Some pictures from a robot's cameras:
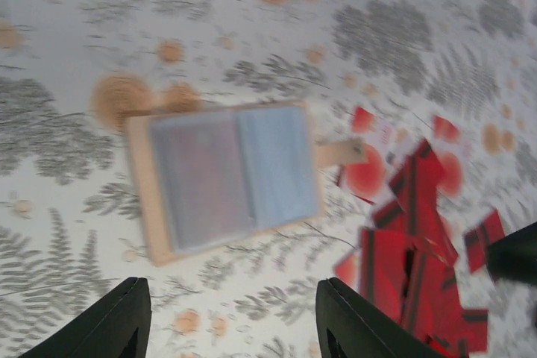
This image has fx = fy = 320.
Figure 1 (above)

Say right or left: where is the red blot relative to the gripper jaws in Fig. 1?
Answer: right
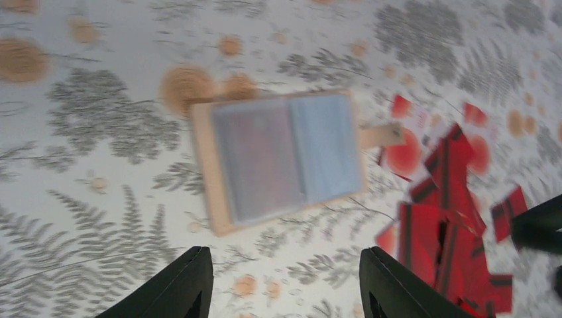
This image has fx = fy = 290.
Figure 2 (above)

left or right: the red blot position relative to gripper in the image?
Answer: right
